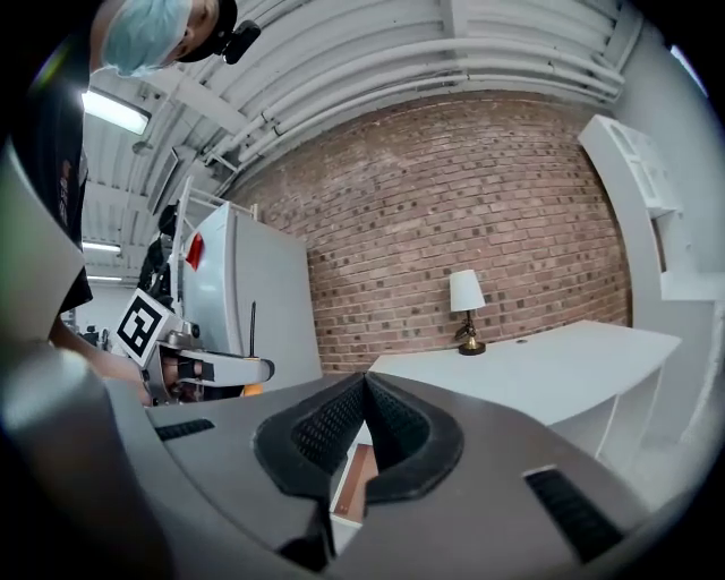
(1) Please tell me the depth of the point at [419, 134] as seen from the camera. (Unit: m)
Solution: It's roughly 0.935 m from the lens.
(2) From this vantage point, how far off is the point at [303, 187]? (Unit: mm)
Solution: I'd estimate 1227 mm.
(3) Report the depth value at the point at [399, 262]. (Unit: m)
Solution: Depth: 0.949 m.
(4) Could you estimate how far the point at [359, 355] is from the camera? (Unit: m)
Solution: The depth is 0.999 m.
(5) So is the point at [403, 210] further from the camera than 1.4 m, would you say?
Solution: no
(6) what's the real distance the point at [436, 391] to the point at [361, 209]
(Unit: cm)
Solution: Looks like 111.3 cm.
